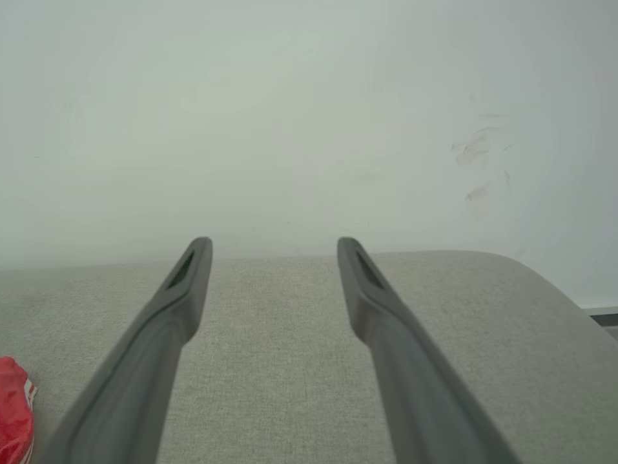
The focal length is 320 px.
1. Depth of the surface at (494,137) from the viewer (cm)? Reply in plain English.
From where the picture was taken, the surface at (494,137) is about 59.9 centimetres away.
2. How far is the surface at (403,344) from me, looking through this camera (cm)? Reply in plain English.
The surface at (403,344) has a depth from the camera of 7.5 centimetres.
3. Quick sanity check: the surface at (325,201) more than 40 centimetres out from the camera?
Yes.
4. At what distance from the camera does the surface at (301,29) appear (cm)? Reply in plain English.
From the lens, the surface at (301,29) is about 50.1 centimetres away.
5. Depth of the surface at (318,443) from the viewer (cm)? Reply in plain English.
The distance from the camera to the surface at (318,443) is 24.1 centimetres.
